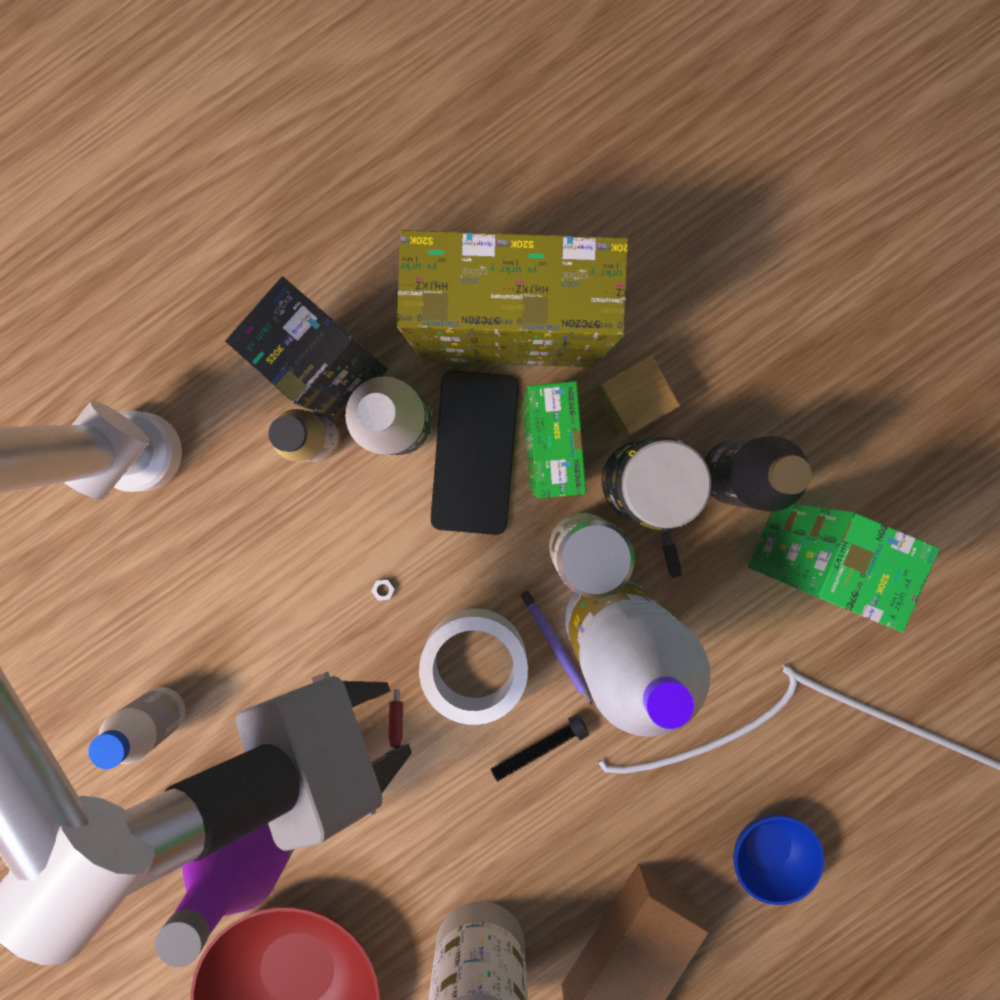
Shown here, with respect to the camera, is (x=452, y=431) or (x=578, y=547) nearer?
(x=578, y=547)

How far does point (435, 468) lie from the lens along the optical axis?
0.867 m

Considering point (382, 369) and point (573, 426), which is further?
point (382, 369)

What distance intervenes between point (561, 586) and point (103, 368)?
0.492 metres

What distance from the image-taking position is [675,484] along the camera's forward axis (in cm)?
73.5

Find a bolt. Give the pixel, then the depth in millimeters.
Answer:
(541, 747), 869 millimeters

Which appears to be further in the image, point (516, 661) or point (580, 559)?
point (516, 661)

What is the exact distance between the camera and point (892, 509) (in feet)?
2.877

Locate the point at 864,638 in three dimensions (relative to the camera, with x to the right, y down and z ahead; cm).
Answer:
(35.7, 13.6, 88.2)

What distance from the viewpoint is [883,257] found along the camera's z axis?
86.7 centimetres

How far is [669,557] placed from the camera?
2.847 feet

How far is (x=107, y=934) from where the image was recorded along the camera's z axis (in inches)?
35.21

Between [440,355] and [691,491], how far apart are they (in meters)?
0.256

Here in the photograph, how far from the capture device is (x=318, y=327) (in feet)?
2.174

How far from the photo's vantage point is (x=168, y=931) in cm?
58.7

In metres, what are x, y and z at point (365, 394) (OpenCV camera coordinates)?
(-0.110, -0.086, 0.737)

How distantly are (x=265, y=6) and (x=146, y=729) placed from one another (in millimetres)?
681

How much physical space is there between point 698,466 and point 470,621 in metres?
0.255
